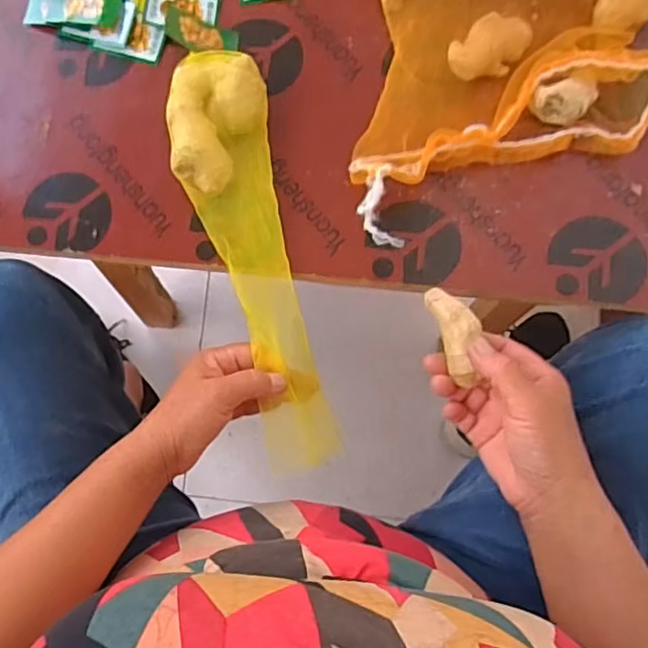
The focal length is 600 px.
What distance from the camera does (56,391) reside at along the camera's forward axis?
0.43m

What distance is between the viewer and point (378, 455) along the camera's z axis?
90.5cm

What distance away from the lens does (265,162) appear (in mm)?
475

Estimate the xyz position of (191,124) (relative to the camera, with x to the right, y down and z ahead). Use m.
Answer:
(-0.101, -0.144, 0.463)

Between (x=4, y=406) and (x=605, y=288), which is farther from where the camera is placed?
(x=605, y=288)

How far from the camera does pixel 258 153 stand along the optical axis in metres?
0.48

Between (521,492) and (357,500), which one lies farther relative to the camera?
(357,500)

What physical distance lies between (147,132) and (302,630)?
0.40m

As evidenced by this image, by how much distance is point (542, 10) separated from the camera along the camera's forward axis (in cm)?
54.6

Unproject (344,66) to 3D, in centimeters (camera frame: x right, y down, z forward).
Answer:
(1.1, -20.0, 52.7)

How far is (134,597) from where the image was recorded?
24.7 cm

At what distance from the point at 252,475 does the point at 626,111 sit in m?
0.61

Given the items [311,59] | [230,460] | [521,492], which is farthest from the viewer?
[230,460]

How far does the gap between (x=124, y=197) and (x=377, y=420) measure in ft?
1.83

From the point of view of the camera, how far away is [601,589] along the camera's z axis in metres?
0.38

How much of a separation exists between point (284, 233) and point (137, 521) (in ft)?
0.78

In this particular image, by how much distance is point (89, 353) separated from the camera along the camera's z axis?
0.48 meters

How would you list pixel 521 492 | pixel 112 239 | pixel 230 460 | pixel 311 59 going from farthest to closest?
pixel 230 460 → pixel 311 59 → pixel 112 239 → pixel 521 492

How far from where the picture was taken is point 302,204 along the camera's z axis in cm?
48.5

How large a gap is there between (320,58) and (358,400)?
20.45 inches

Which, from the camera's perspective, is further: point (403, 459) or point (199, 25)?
point (403, 459)

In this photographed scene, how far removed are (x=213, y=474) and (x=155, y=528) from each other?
41.4cm

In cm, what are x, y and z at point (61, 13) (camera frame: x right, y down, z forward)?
(-21.9, -25.3, 51.7)
